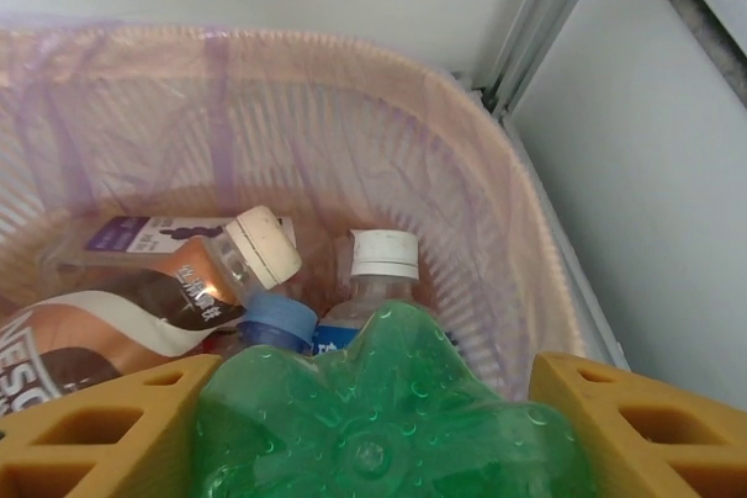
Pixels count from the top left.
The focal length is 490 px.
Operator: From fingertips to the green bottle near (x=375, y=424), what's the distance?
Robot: 2.6 cm
